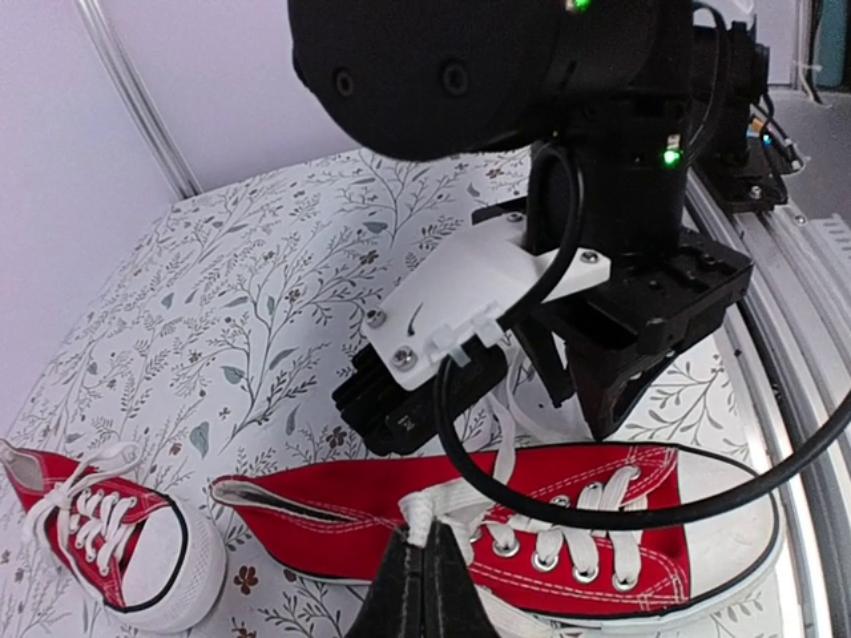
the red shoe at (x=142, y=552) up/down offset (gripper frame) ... down: 11 cm
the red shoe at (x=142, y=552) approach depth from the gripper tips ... 5 cm
